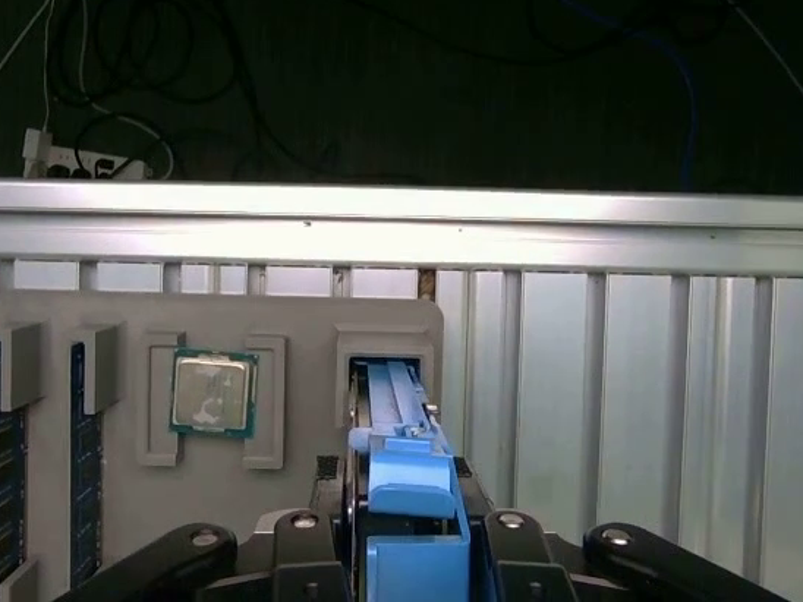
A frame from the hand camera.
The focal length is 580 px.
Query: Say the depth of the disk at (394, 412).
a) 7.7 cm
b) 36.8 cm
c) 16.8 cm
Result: c)
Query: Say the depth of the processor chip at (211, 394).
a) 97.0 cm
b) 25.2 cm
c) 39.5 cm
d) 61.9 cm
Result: b)
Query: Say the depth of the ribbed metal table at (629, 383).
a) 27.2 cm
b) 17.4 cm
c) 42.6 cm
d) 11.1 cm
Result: a)
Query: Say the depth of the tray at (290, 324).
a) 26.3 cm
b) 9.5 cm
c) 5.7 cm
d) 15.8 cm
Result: a)
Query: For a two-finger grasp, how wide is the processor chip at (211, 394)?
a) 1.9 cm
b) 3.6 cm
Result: b)
